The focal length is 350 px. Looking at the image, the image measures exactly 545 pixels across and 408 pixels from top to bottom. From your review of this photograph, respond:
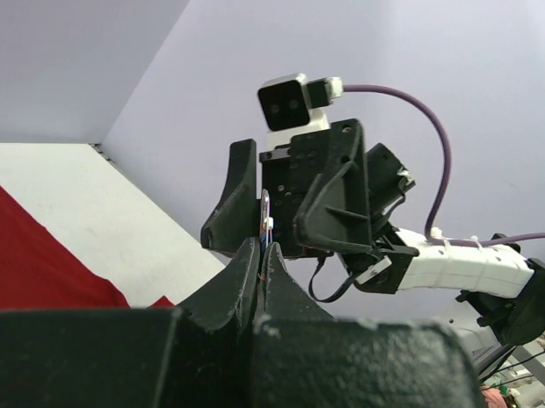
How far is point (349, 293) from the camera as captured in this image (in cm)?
83.5

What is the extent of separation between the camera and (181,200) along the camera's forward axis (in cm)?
90.7

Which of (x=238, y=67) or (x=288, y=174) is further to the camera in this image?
(x=238, y=67)

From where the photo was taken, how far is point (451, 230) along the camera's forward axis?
2.472 ft

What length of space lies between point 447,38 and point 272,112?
22.74 inches

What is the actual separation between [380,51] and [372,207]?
531 millimetres

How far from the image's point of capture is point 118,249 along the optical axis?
62.3 cm

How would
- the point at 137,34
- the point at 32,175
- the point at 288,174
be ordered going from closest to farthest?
1. the point at 288,174
2. the point at 32,175
3. the point at 137,34

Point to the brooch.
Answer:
(264, 225)

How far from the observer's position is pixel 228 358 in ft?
0.174

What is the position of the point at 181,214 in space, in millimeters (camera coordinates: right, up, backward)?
(-240, -28, -913)

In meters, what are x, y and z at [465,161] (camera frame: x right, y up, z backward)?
(0.407, 0.091, -0.724)

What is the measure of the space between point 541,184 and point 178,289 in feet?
2.470

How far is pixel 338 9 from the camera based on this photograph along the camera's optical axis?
0.737m

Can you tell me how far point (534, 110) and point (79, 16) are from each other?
88.0 cm

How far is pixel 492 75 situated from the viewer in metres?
0.683

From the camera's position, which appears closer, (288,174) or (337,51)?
(288,174)

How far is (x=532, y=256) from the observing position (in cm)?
71.9
